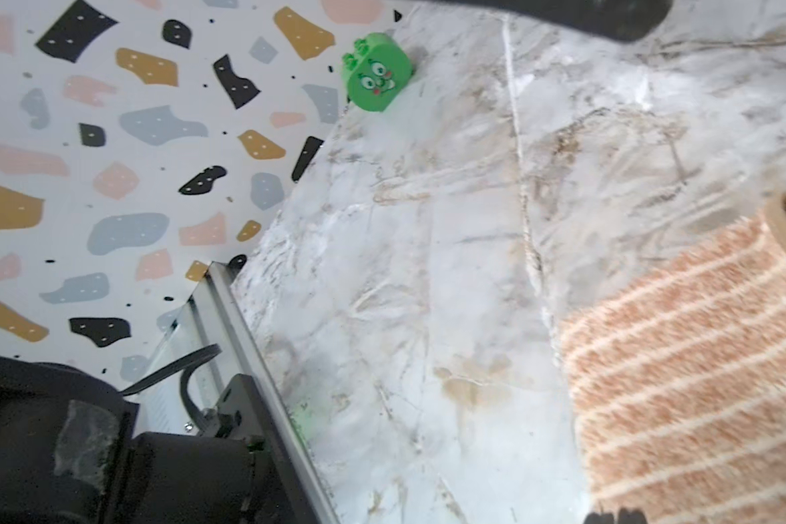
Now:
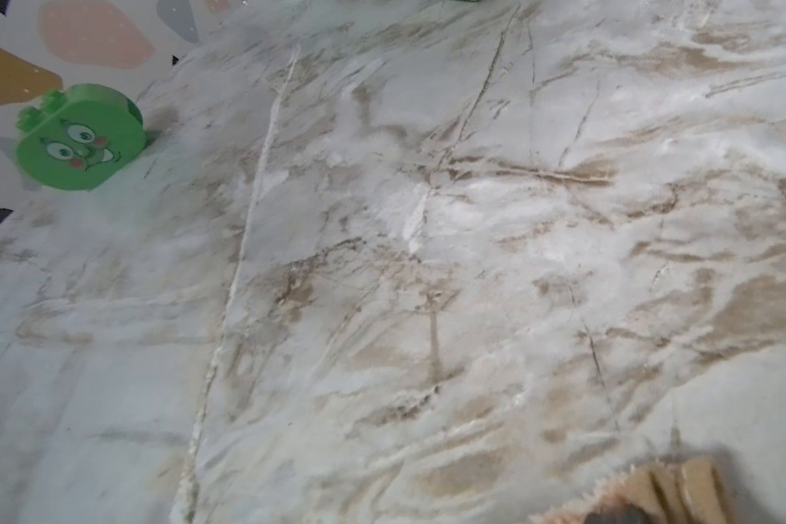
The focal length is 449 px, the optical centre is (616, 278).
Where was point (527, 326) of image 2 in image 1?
[741, 139]
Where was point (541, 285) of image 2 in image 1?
[747, 114]
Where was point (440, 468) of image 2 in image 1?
[696, 220]
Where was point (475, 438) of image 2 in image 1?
[717, 203]
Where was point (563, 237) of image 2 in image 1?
[759, 83]
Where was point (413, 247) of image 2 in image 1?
[646, 106]
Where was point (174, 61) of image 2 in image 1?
[397, 14]
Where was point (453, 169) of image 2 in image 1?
[664, 52]
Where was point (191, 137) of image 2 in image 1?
[445, 63]
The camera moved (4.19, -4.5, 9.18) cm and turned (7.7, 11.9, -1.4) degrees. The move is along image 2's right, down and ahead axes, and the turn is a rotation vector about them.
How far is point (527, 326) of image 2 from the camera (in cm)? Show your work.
Match in image 1: (741, 139)
Lens distortion: small, but non-square pixels can throw off triangulation
Estimated depth: about 13.7 cm
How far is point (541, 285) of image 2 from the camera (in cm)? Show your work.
Match in image 1: (747, 114)
Lens distortion: small, but non-square pixels can throw off triangulation
Estimated depth: about 14.3 cm
